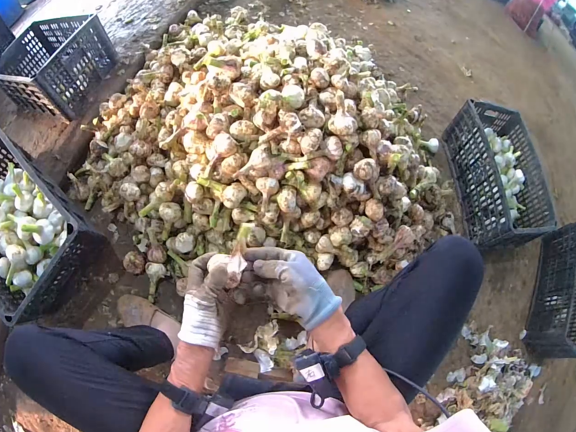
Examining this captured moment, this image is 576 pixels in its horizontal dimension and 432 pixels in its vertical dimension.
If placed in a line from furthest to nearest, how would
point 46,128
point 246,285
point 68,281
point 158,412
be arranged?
point 46,128 > point 68,281 > point 246,285 > point 158,412

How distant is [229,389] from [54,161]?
2.591ft

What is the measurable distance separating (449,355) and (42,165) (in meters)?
1.329

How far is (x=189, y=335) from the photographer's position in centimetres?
33.9

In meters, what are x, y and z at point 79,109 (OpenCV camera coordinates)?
(-0.620, -0.334, 0.635)

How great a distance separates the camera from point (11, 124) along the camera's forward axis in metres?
0.613

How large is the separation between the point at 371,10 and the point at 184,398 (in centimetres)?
160.7

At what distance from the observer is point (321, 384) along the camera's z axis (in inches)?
12.28

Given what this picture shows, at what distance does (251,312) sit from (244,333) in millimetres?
57

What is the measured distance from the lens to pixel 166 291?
0.645 meters

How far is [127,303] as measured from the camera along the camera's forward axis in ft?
1.886

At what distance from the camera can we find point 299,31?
0.720 m

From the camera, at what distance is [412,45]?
102.9 centimetres

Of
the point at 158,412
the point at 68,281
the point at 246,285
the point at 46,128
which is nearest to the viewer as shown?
the point at 158,412

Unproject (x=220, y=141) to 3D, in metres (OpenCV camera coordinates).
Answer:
(-0.131, -0.148, 0.536)

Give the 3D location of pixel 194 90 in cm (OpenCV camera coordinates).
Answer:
(-21.5, -30.6, 60.4)

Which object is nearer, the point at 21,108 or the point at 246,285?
the point at 246,285

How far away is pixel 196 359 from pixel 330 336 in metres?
0.182

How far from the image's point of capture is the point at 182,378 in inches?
12.18

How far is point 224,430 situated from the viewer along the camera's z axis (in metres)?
0.275

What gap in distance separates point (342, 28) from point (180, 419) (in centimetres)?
141.2

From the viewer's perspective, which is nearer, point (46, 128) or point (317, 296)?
point (317, 296)
